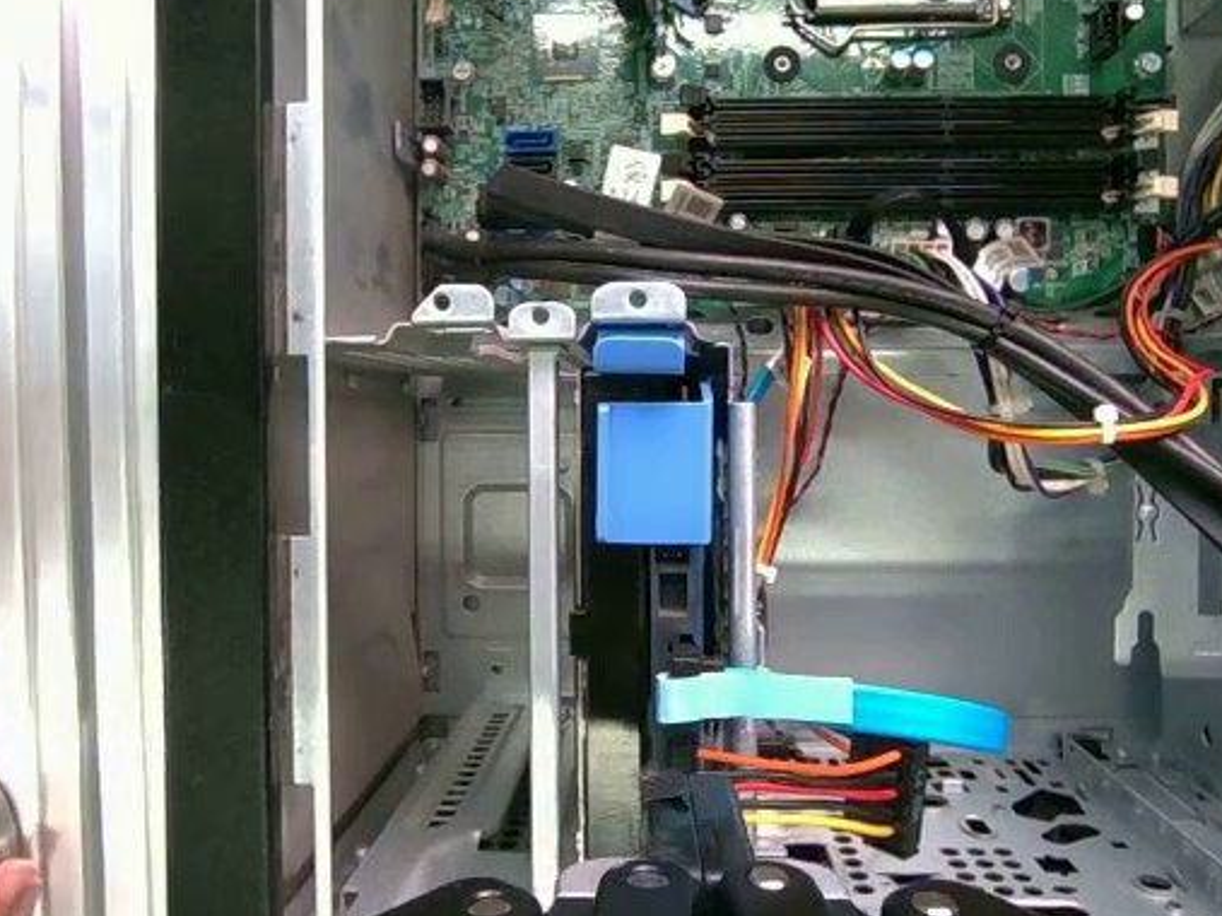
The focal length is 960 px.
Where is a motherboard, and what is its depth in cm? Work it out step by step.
Position in the image: (779, 37)
Opposite edges: (423, 77), (1162, 77)
Apparent size = 1162 − 423 = 739 px
True size ≈ 24.3 cm
Depth = focal length × true size / apparent size = 960 × 24.3 / 739 = 31.6 cm
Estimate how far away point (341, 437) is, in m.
0.251
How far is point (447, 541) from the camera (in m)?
0.331
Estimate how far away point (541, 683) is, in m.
0.181
